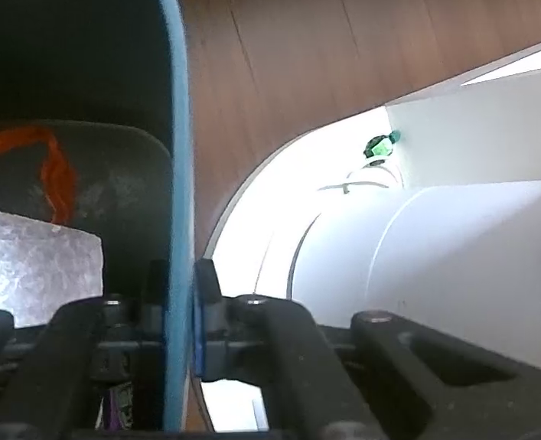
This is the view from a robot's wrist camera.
<question>Which of the surface at (518, 433) and the surface at (539, 138) is the camera farther from?
a. the surface at (539, 138)
b. the surface at (518, 433)</question>
<answer>a</answer>
<question>i need the depth for the surface at (481, 217)
a. 14.7 cm
b. 30.8 cm</question>
<answer>b</answer>
<question>I'm trying to tell which is farther from the camera, the surface at (265, 73) or the surface at (435, 207).
a. the surface at (265, 73)
b. the surface at (435, 207)</question>
<answer>a</answer>
<question>So how far away from us is the surface at (447, 157) in this picture?
a. 22.9 cm
b. 189.8 cm
c. 93.8 cm
d. 46.3 cm</question>
<answer>d</answer>
<question>What's the straight distance from the surface at (539, 138) over to the surface at (435, 207)?
a. 20.9 cm
b. 78.5 cm
c. 10.8 cm
d. 40.5 cm</question>
<answer>c</answer>
